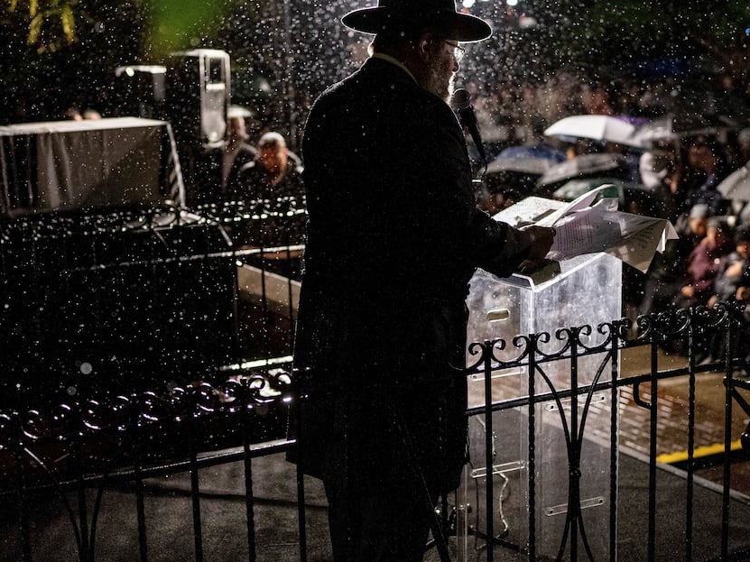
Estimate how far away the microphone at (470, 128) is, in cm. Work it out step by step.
Opposite edges: (455, 88), (484, 172)
Real size across the line of sight ≈ 31.6 cm
Size in the image = √((484 − 455)² + (172 − 88)²) = 89 px
Focal length ≈ 1060 px
Distance from the camera = focal length × real size / size in the image = 1060 × 31.6 / 89 = 376.4 cm
